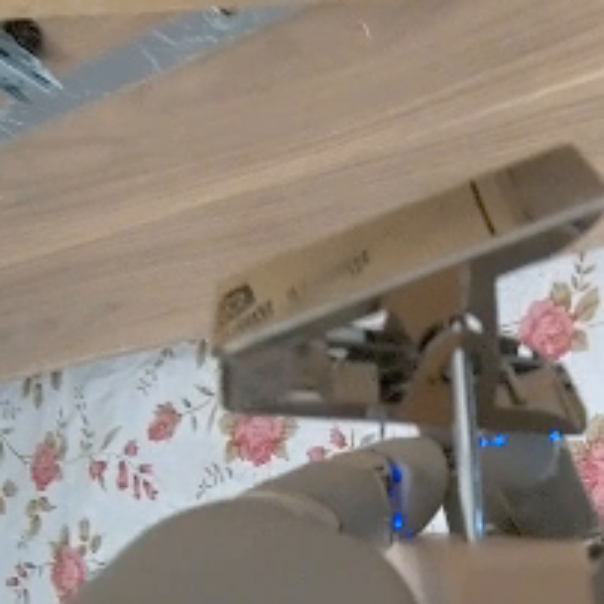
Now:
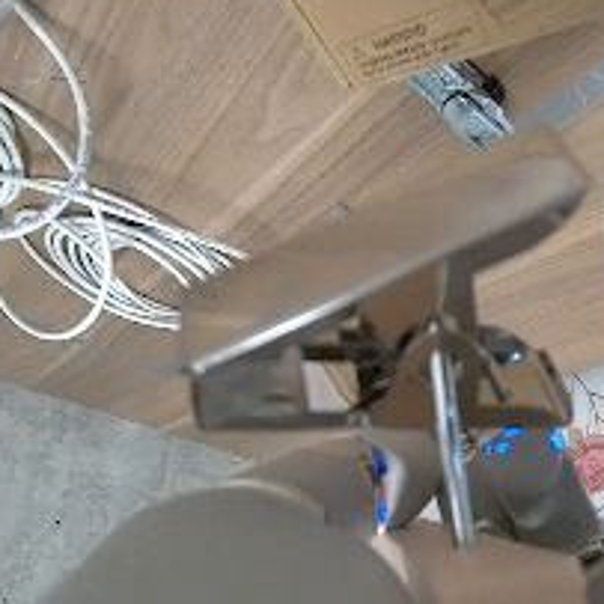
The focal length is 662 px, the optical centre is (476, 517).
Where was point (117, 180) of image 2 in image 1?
out of view
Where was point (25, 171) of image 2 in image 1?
out of view
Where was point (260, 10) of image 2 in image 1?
out of view
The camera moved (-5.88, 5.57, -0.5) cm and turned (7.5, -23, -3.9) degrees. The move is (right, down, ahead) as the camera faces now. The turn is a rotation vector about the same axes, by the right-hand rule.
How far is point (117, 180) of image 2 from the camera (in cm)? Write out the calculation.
Match in image 1: out of view, so can't triangulate
Depth by eye ≈ 45.3 cm
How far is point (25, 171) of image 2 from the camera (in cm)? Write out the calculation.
Match in image 1: out of view, so can't triangulate
Depth by eye ≈ 45.0 cm
